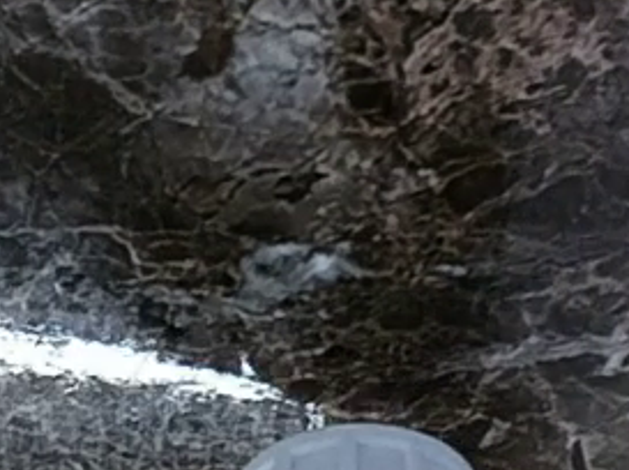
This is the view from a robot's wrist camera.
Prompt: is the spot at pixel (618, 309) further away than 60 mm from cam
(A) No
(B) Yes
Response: B

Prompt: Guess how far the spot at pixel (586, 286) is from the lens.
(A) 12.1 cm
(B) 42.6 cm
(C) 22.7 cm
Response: A

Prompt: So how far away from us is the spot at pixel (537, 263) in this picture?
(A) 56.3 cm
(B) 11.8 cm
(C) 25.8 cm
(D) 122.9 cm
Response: B

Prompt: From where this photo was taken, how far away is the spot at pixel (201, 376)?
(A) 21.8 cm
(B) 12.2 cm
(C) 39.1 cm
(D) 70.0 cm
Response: B

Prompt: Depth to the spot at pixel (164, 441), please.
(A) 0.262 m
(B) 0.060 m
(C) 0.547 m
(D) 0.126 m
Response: D

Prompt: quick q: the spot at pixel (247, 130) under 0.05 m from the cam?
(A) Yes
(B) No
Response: B

